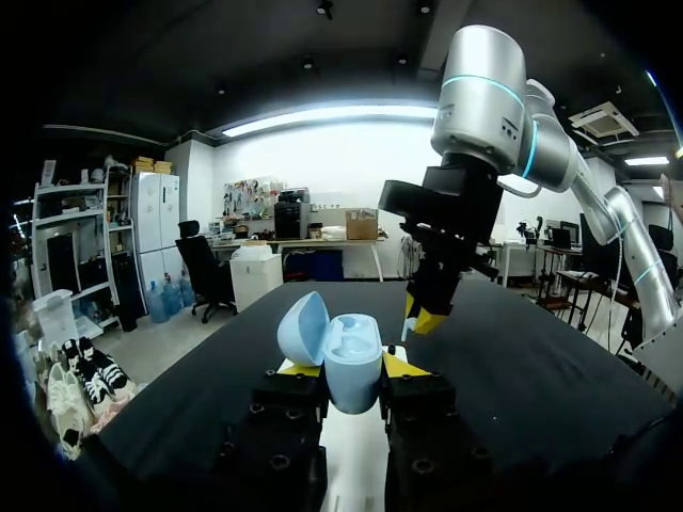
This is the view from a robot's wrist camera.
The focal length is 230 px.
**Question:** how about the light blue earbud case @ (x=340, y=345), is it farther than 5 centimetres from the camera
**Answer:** Yes.

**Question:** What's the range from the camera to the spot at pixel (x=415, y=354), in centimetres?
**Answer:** Roughly 29.6 centimetres.

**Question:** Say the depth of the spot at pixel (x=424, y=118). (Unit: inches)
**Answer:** Looks like 105.8 inches.

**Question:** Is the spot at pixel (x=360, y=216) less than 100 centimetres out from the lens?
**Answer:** No.

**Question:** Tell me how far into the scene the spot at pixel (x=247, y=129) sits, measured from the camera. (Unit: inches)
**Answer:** Maybe 100.6 inches.

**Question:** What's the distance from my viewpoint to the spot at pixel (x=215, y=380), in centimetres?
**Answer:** Depth: 22.0 centimetres.

